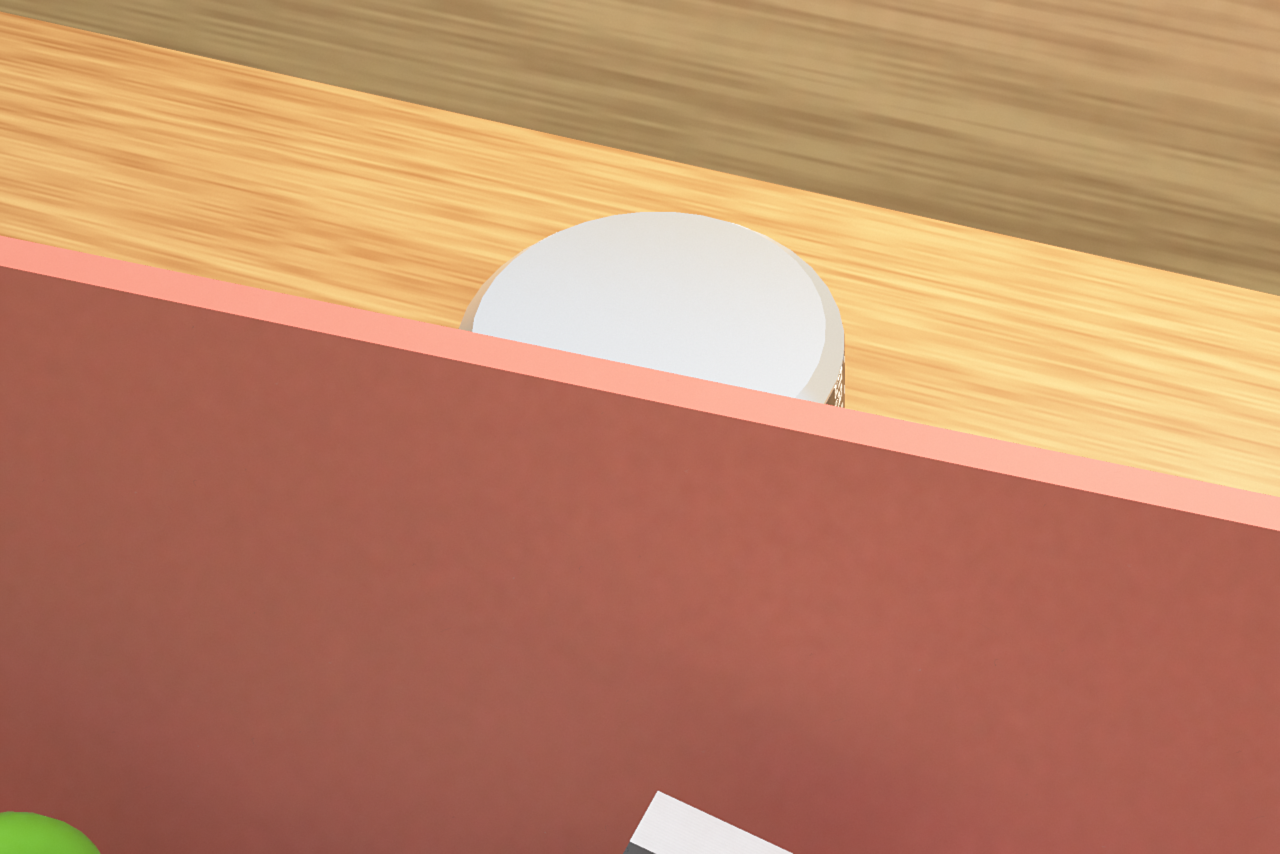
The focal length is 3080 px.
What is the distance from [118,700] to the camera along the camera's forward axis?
48.2 centimetres

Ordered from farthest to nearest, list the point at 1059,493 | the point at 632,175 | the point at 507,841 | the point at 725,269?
the point at 632,175 > the point at 725,269 > the point at 507,841 > the point at 1059,493

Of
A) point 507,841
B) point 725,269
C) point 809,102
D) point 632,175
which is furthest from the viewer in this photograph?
point 809,102

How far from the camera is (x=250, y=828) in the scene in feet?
1.624

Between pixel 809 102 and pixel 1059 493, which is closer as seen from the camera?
pixel 1059 493

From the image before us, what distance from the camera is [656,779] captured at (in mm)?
449

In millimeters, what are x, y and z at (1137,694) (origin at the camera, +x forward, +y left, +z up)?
(400, -65, -35)

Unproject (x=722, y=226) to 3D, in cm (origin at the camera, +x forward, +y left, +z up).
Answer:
(69.1, -1.8, 4.5)

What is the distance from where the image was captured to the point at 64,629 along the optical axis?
473 millimetres

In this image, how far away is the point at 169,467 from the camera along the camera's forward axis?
0.435 meters

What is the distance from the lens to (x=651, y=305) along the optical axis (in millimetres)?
674

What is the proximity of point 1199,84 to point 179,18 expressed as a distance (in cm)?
31.5

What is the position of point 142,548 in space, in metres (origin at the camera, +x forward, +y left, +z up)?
(0.451, 0.073, -0.018)

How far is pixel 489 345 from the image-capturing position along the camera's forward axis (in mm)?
400

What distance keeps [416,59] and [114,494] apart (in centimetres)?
47.6

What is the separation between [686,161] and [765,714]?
477 mm

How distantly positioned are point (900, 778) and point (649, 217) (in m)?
0.284

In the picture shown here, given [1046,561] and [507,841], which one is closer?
[1046,561]

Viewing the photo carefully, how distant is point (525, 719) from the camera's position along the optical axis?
0.449 meters

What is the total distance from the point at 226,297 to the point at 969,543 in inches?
4.07

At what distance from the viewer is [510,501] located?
1.362 ft

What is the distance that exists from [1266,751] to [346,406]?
129 millimetres

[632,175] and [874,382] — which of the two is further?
[632,175]
